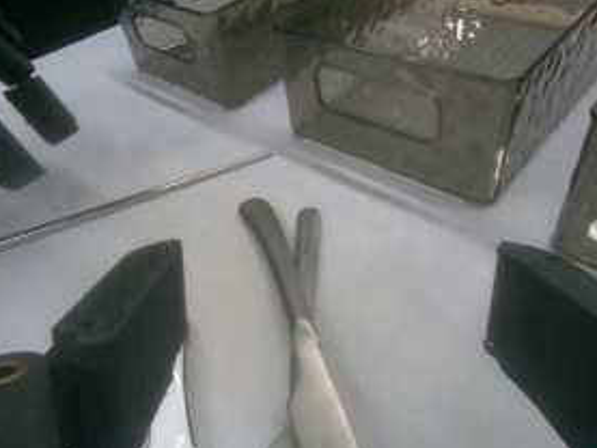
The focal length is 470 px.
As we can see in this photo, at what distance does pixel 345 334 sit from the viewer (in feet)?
0.705

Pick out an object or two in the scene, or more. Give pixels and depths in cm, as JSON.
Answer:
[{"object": "knife", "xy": [302, 343], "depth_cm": 20.2}]

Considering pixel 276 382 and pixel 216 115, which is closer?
pixel 276 382

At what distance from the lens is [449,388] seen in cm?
19.1

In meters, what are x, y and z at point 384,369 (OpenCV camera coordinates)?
(0.037, 0.063, 0.200)

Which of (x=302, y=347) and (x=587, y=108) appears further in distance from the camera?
(x=587, y=108)

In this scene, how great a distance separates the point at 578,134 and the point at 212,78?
261 mm

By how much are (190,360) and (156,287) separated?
0.145 m

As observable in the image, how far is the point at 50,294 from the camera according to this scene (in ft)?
0.836

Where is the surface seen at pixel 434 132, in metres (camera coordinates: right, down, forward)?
(0.077, -0.052, 0.268)

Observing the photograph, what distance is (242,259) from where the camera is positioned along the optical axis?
0.257 meters

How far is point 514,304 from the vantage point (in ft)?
0.306

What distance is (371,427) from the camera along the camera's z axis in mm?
183

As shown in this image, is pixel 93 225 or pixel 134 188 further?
pixel 134 188

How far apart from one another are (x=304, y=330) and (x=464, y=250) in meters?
0.097

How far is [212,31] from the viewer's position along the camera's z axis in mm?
335

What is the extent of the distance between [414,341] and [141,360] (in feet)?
0.518

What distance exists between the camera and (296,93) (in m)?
0.310
